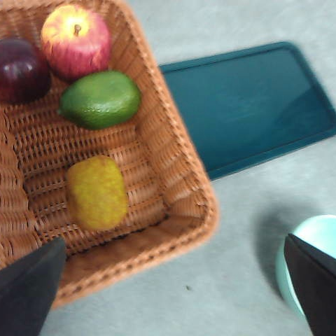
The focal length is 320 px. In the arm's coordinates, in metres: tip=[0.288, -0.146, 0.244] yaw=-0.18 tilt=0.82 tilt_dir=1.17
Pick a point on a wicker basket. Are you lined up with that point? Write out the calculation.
Wicker basket: at (178, 182)
Going straight down, the gripper lands at: (127, 288)
Error right in the image: about 0.042 m
Error up in the image: about 0.101 m
Image right, in the arm's axes = (cos(yaw), sin(yaw)) = (cos(-0.18), sin(-0.18)) = (0.984, -0.179)
Image up, in the arm's axes = (-sin(yaw), cos(yaw)) = (0.179, 0.984)
Move = error right * image right + error up * image up = 0.042 * (0.984, -0.179) + 0.101 * (0.179, 0.984) = (0.059, 0.092) m
Goal = tip + move = (0.288, -0.146) + (0.059, 0.092) = (0.347, -0.054) m
Distance to move = sqrt(0.059^2 + 0.092^2) = 0.109 m
Lined up (within 0.02 m)? 0.109 >= 0.02, so no
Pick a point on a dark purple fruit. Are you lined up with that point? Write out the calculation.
Dark purple fruit: at (16, 69)
Going straight down, the gripper lands at: (127, 288)
Error right in the image: about -0.121 m
Error up in the image: about 0.184 m
Image right, in the arm's axes = (cos(yaw), sin(yaw)) = (cos(-0.18), sin(-0.18)) = (0.984, -0.179)
Image up, in the arm's axes = (-sin(yaw), cos(yaw)) = (0.179, 0.984)
Move = error right * image right + error up * image up = -0.121 * (0.984, -0.179) + 0.184 * (0.179, 0.984) = (-0.086, 0.203) m
Goal = tip + move = (0.288, -0.146) + (-0.086, 0.203) = (0.202, 0.057) m
Distance to move = sqrt((-0.086)^2 + 0.203^2) = 0.220 m
Lined up (within 0.02 m)? 0.220 >= 0.02, so no
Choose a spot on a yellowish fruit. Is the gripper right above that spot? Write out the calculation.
Yellowish fruit: at (97, 192)
Going straight down, the gripper lands at: (127, 288)
Error right in the image: about -0.037 m
Error up in the image: about 0.076 m
Image right, in the arm's axes = (cos(yaw), sin(yaw)) = (cos(-0.18), sin(-0.18)) = (0.984, -0.179)
Image up, in the arm's axes = (-sin(yaw), cos(yaw)) = (0.179, 0.984)
Move = error right * image right + error up * image up = -0.037 * (0.984, -0.179) + 0.076 * (0.179, 0.984) = (-0.023, 0.081) m
Goal = tip + move = (0.288, -0.146) + (-0.023, 0.081) = (0.265, -0.065) m
Distance to move = sqrt((-0.023)^2 + 0.081^2) = 0.084 m
Lined up (within 0.02 m)? 0.084 >= 0.02, so no
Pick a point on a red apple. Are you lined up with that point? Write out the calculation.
Red apple: at (76, 32)
Going straight down, the gripper lands at: (127, 288)
Error right in the image: about -0.072 m
Error up in the image: about 0.229 m
Image right, in the arm's axes = (cos(yaw), sin(yaw)) = (cos(-0.18), sin(-0.18)) = (0.984, -0.179)
Image up, in the arm's axes = (-sin(yaw), cos(yaw)) = (0.179, 0.984)
Move = error right * image right + error up * image up = -0.072 * (0.984, -0.179) + 0.229 * (0.179, 0.984) = (-0.030, 0.238) m
Goal = tip + move = (0.288, -0.146) + (-0.030, 0.238) = (0.258, 0.092) m
Distance to move = sqrt((-0.030)^2 + 0.238^2) = 0.240 m
Lined up (within 0.02 m)? 0.240 >= 0.02, so no
